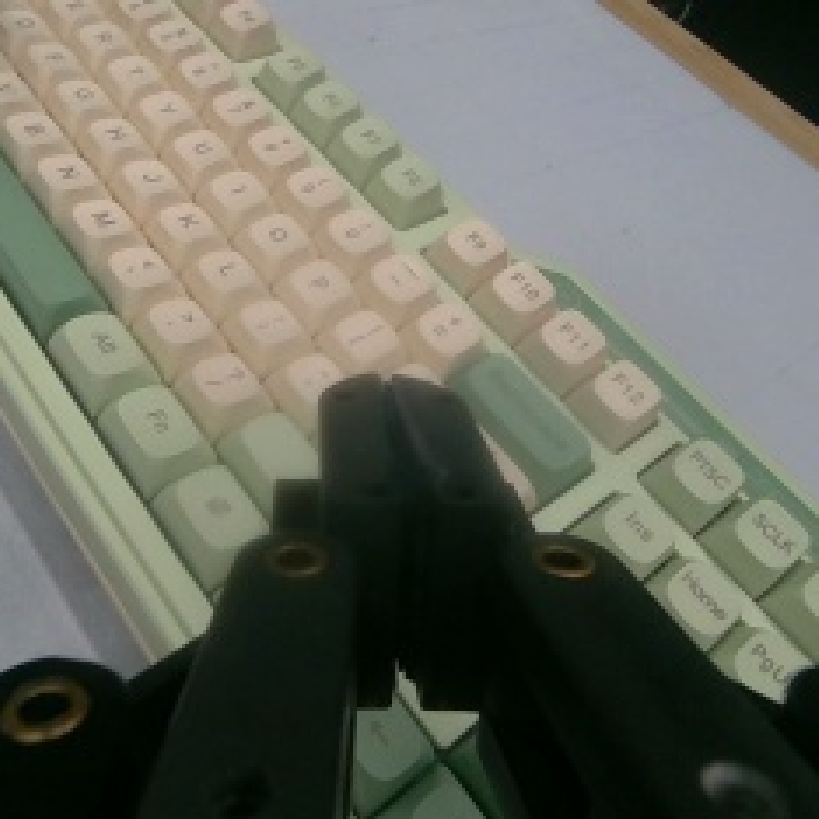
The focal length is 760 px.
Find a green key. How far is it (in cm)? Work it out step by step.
Position in the image: (530, 425)
Endpoints: (479, 362), (572, 480)
Apparent size = √((572 - 479)² + (480 - 362)²) = 150 px
Physical size ≈ 3.5 cm
Depth = focal length · physical size / apparent size = 760 · 3.5 / 150 = 17.7 cm
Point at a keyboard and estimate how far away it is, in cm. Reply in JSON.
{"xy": [194, 246], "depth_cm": 19.2}
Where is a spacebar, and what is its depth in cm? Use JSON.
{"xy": [50, 288], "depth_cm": 17.5}
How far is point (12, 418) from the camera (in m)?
0.17
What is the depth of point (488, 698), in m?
0.08
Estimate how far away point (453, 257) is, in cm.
20.6
